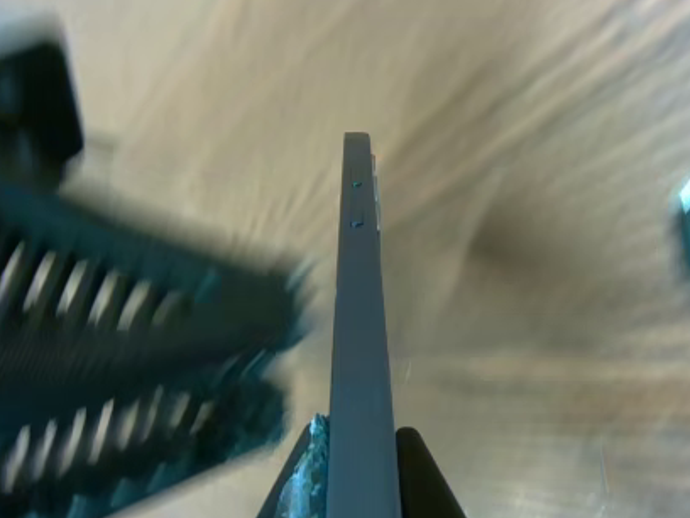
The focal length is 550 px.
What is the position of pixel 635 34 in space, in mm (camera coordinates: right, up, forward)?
(97, 75, 175)

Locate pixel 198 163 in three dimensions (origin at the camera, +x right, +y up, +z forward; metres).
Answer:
(-0.136, 0.090, 0.523)

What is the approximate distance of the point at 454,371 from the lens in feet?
0.745

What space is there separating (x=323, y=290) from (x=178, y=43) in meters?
0.408

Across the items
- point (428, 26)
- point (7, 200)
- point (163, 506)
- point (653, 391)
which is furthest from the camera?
point (163, 506)

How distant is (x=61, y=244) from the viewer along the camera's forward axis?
9.3cm

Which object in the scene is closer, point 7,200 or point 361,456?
point 361,456

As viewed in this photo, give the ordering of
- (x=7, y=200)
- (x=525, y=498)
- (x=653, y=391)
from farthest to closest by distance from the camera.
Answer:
(x=525, y=498) > (x=653, y=391) > (x=7, y=200)

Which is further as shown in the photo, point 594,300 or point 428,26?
point 428,26

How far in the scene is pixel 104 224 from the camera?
0.309ft

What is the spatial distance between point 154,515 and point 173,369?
52.0 centimetres

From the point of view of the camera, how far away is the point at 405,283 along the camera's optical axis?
0.258 meters

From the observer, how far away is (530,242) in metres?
0.202

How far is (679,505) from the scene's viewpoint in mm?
150

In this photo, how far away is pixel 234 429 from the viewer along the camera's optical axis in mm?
105

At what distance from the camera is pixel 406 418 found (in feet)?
0.815

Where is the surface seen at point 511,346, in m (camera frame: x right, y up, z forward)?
(0.063, -0.033, 0.204)

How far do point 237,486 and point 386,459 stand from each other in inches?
13.65

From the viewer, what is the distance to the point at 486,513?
0.207m

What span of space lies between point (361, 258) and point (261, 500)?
293mm

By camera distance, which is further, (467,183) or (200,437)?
(467,183)

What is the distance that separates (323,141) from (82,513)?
0.268 metres

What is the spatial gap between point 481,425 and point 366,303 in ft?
0.449
